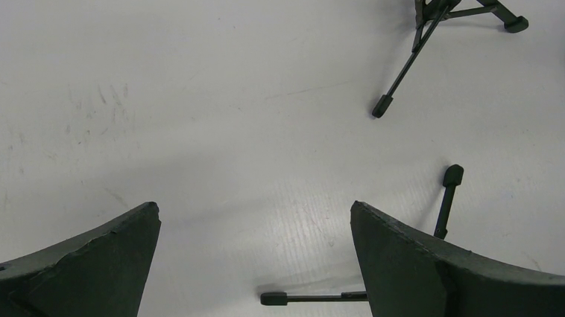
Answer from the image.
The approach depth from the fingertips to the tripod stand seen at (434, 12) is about 21.2 centimetres.
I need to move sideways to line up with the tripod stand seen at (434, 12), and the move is 15.7 centimetres to the right.
